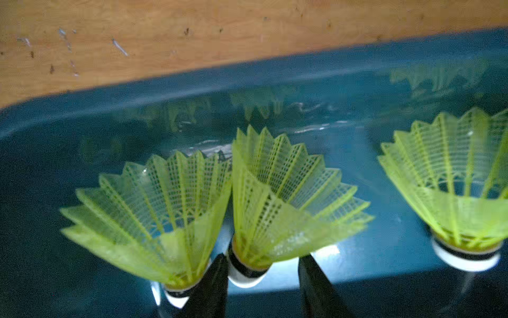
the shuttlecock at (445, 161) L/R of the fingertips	right
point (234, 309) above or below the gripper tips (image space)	below
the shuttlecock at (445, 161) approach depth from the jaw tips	2.4 cm
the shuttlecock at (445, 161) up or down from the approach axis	up
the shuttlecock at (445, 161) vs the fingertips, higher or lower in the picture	higher
